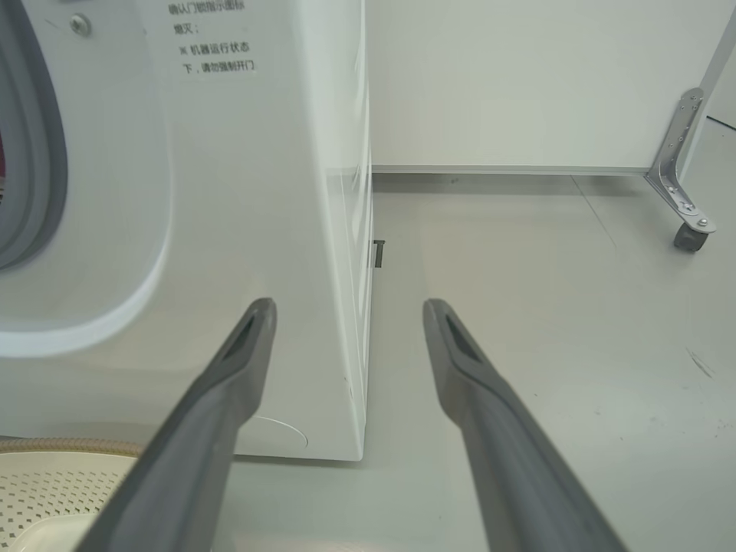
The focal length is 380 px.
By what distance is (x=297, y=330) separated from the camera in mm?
242

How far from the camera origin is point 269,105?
0.14m

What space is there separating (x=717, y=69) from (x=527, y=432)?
0.87 metres

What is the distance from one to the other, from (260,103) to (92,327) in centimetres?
22.9

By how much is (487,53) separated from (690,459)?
0.63 metres

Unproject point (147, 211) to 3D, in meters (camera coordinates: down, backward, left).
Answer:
(-0.035, -0.197, 0.122)

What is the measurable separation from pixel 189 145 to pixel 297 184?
49 mm

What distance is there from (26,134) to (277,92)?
134 mm

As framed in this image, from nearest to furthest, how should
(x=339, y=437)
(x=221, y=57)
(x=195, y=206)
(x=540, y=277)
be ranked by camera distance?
1. (x=221, y=57)
2. (x=195, y=206)
3. (x=339, y=437)
4. (x=540, y=277)

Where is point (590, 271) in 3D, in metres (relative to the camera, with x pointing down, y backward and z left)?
(-0.007, -0.669, -0.375)

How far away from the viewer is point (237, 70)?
13.4 centimetres

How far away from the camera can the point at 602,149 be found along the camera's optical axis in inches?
29.64

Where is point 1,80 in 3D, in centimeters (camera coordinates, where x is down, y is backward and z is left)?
(-8.8, -14.6, 16.3)

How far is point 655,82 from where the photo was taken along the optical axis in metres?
0.66

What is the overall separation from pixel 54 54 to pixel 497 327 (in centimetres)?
57.1

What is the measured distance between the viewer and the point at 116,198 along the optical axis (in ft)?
0.63

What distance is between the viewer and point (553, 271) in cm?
67.2

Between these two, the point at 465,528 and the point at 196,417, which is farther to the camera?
the point at 465,528

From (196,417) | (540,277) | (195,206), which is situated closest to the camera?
(196,417)

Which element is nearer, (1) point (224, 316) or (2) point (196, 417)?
(2) point (196, 417)

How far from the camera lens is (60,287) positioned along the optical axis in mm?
245

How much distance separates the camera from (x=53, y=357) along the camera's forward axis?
274 mm
